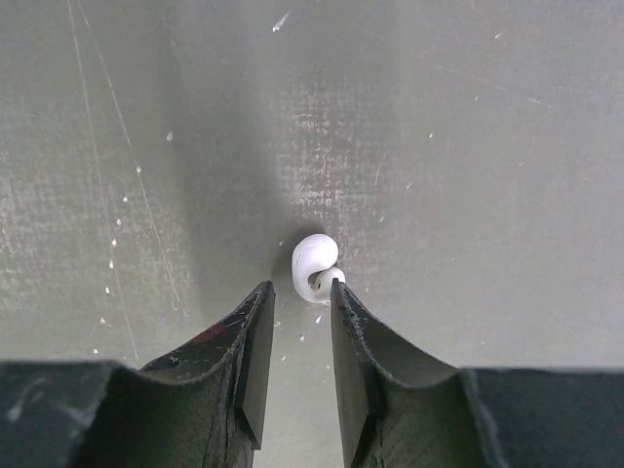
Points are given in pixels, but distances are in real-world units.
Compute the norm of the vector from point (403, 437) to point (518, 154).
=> 14.8 cm
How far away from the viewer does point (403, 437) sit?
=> 5.3 cm
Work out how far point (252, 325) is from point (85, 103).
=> 8.8 cm
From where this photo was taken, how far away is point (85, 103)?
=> 12.0 cm
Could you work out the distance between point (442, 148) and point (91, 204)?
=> 13.3 cm
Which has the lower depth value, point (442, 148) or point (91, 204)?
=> Point (91, 204)
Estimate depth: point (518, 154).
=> 16.3 cm
